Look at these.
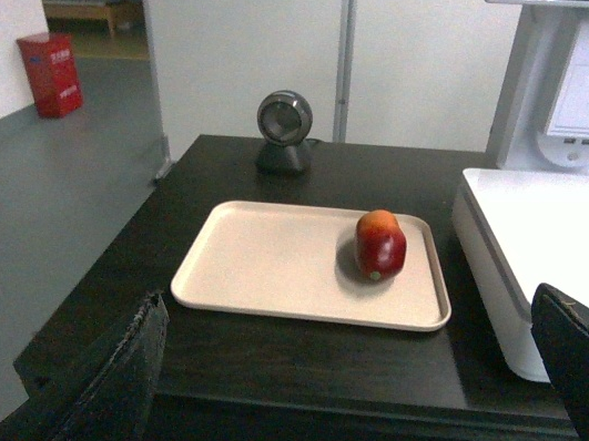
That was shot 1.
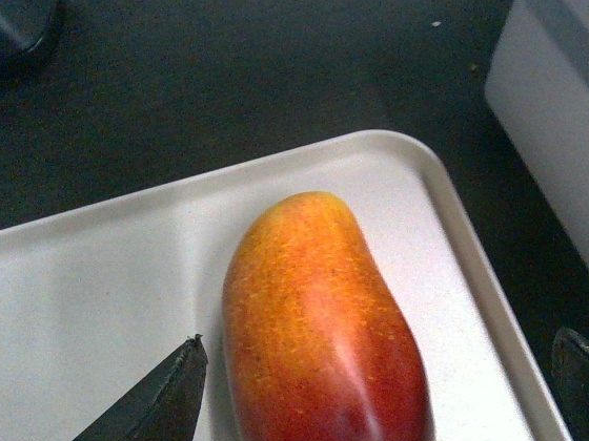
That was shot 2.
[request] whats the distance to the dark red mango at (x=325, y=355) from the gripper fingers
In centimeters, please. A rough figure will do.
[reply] 2
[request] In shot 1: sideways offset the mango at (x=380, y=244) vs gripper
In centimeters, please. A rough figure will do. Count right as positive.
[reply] 7
